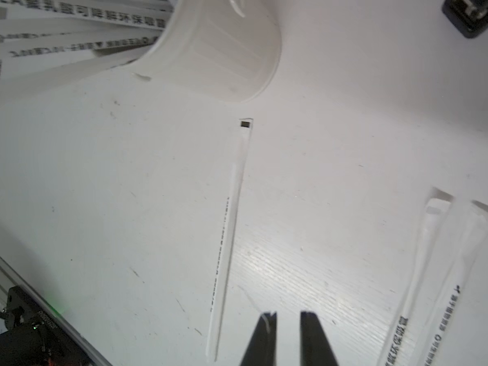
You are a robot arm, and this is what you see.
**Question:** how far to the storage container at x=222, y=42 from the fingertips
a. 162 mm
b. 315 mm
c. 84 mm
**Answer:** a

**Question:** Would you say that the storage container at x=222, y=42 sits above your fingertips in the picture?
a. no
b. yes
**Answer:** b

